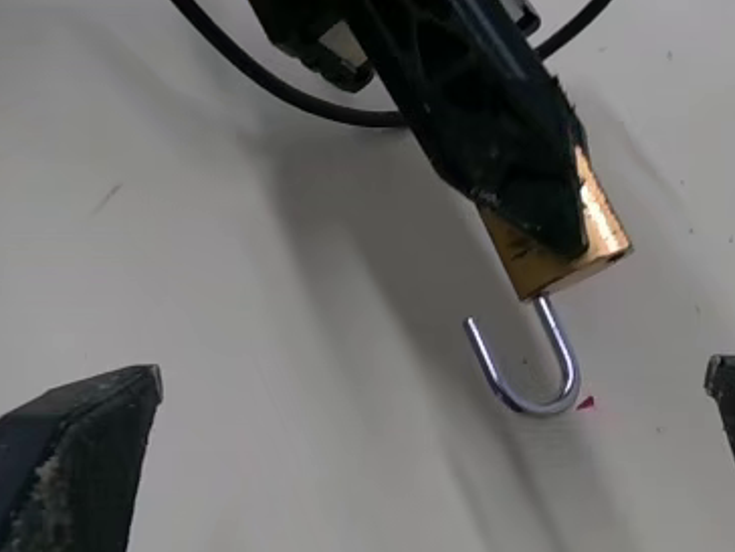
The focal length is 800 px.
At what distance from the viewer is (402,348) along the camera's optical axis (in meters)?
0.228

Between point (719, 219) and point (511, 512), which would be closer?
point (511, 512)

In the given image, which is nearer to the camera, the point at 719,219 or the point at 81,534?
the point at 81,534

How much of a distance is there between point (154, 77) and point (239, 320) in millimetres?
113

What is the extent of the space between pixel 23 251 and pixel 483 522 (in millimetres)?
153

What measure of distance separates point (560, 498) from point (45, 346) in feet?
0.474

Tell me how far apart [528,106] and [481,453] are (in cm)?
9.7

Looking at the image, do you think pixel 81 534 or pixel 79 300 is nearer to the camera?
pixel 81 534

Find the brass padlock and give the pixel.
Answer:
[528, 263]

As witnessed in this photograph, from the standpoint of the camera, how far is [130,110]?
27.7cm

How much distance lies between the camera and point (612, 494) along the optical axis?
0.207m

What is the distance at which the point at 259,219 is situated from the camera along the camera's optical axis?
0.253 metres

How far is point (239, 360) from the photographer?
21.9 cm

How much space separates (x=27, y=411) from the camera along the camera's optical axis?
0.077 m

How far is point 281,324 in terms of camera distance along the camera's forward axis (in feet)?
0.748

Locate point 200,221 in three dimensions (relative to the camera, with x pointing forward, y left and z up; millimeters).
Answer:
(249, 52, 17)

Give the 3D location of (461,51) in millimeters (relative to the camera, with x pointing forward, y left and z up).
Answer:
(159, -19, 44)

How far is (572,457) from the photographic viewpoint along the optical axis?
0.213 m
